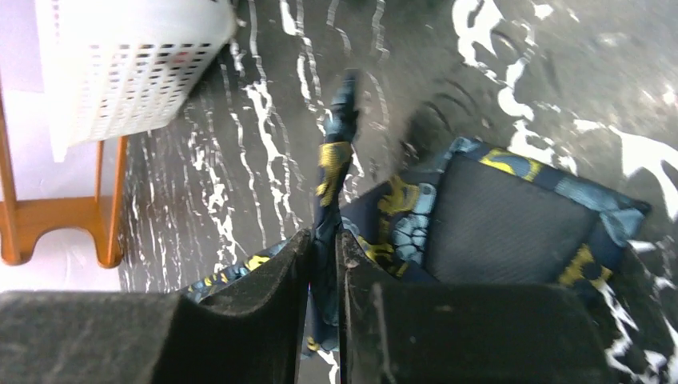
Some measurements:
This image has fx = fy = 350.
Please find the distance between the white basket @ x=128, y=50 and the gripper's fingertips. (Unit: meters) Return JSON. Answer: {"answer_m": 0.177}
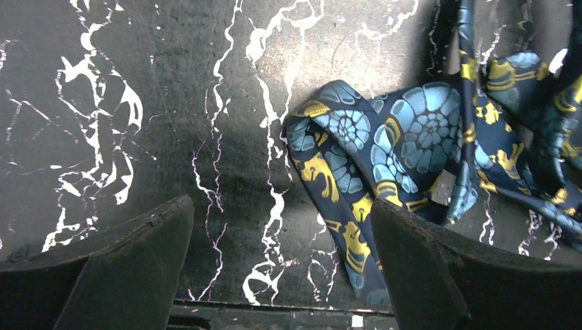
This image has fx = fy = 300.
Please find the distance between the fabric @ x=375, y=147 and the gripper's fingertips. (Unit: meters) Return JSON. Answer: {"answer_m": 0.068}
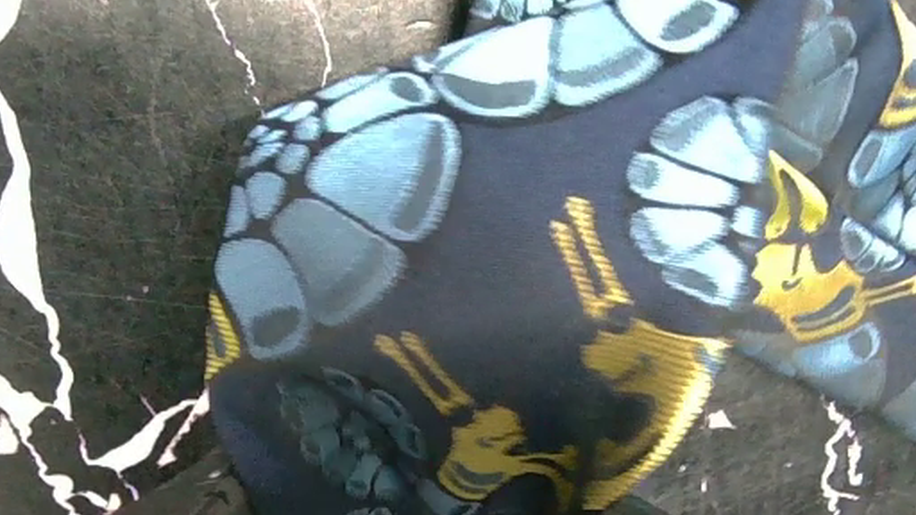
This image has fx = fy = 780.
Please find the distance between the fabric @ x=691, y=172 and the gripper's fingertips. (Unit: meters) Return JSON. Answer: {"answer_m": 0.079}
